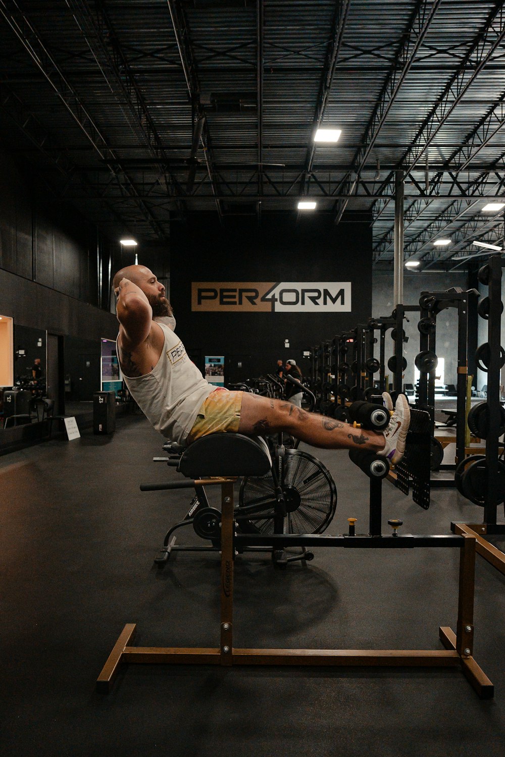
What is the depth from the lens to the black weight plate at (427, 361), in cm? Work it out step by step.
Edges: (426, 350), (426, 373)
Physical span across the view ≈ 26.7 cm
Span in pixels = 373 - 350 = 23 px
Focal length ≈ 490 px
Distance from the camera = focal length * physical span / span in pixels = 490 * 26.7 / 23 = 568.8 cm
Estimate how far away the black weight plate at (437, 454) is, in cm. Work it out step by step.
Edges: (435, 437), (434, 471)
Physical span across the view ≈ 36.5 cm
Span in pixels = sqrt((435 - 434)^2 + (471 - 437)^2) = 34 px
Distance from the camera = focal length * physical span / span in pixels = 490 * 36.5 / 34 = 526.0 cm
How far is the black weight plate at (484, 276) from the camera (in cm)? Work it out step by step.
Edges: (486, 263), (484, 285)
Physical span across the view ≈ 15.7 cm
Span in pixels = sqrt((486 - 484)^2 + (285 - 263)^2) = 22 px
Distance from the camera = focal length * physical span / span in pixels = 490 * 15.7 / 22 = 349.7 cm
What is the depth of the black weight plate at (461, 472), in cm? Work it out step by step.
Edges: (481, 454), (459, 493)
Physical span across the view ≈ 30.3 cm
Span in pixels = sqrt((481 - 459)^2 + (493 - 454)^2) = 45 px
Distance from the camera = focal length * physical span / span in pixels = 490 * 30.3 / 45 = 329.9 cm
